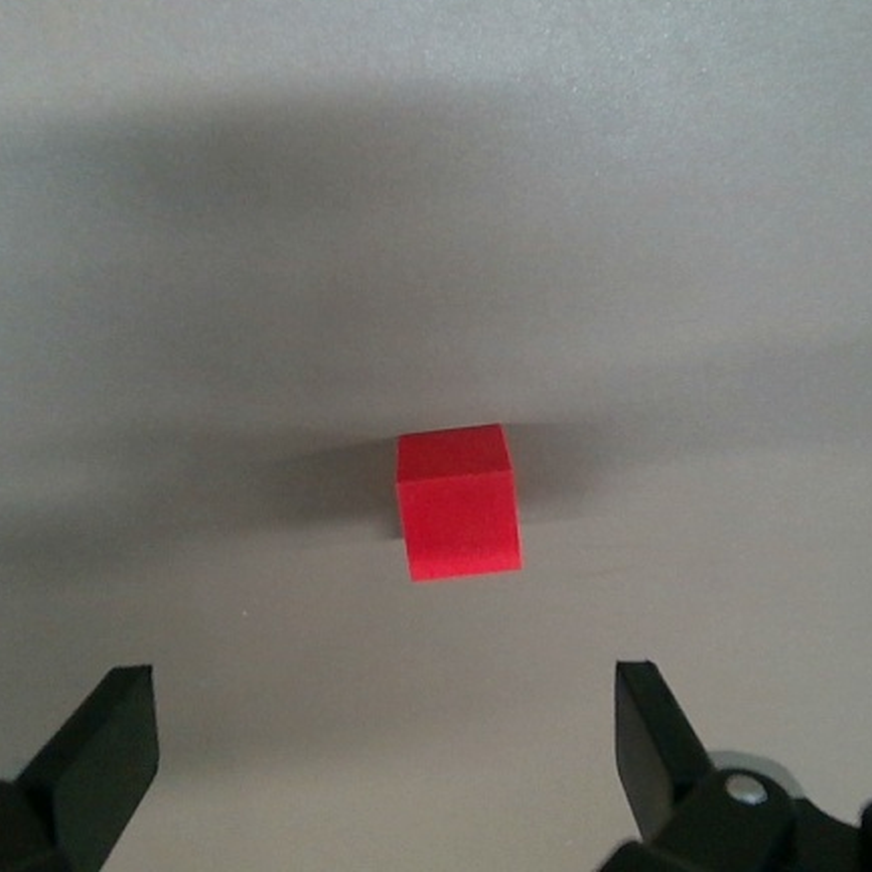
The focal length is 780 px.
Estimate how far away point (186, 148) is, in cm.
23.0
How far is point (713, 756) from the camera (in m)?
0.314
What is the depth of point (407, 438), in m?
0.261
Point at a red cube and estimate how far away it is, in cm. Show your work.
Position in the image: (458, 500)
Edges: (449, 429), (465, 575)
Apparent span = √((465 - 449)² + (575 - 429)²) = 147 px
Real span ≈ 4.7 cm
Distance = focal length · real span / apparent span = 780 · 4.7 / 147 = 24.9 cm
